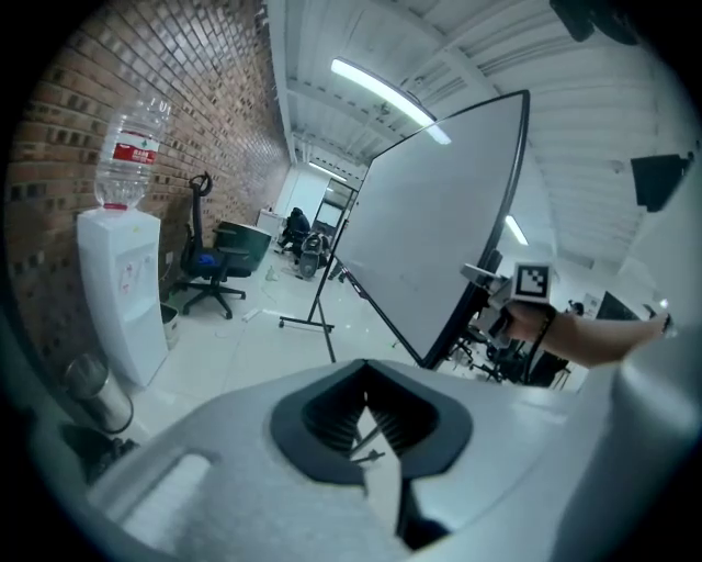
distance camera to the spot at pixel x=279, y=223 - 3.40 m.
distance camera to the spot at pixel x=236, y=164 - 1.39 m.
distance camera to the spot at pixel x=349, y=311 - 2.26 m.
